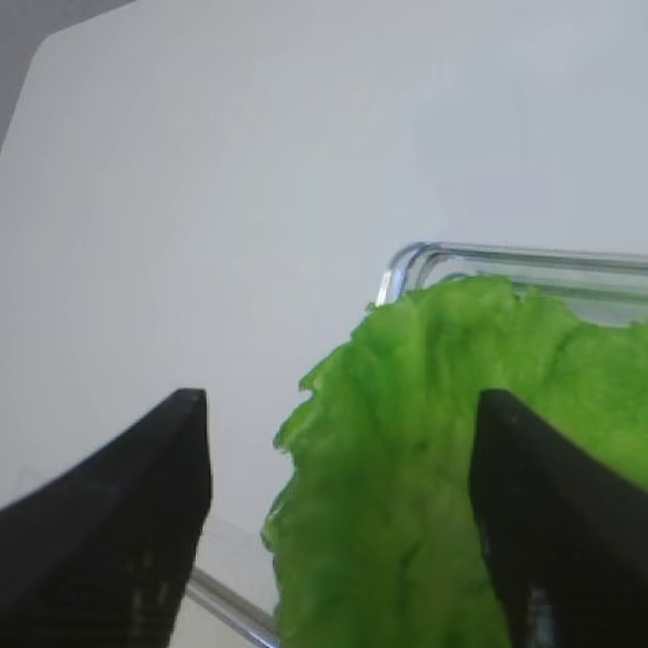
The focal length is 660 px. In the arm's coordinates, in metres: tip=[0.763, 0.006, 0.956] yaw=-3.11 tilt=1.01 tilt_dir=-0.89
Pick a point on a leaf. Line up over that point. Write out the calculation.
Leaf: at (431, 419)
Going straight down, the gripper lands at: (604, 485)
Offset right in the picture ~ -0.009 m
Offset up in the picture ~ 0.011 m
Picture right, in the arm's axes = (cos(yaw), sin(yaw)) = (cos(-3.11), sin(-3.11)) = (-1.000, -0.032)
Picture up, in the arm's axes = (-sin(yaw), cos(yaw)) = (0.032, -1.000)
Move = offset right * picture right + offset up * picture up = -0.009 * (-1.000, -0.032) + 0.011 * (0.032, -1.000) = (0.009, -0.011) m
Target = tip + move = (0.763, 0.006) + (0.009, -0.011) = (0.772, -0.005) m
Length of the move = sqrt(0.009**2 + (-0.011)**2) = 0.014 m
Lined up before moving (within 0.02 m)? 0.014 < 0.02, so yes
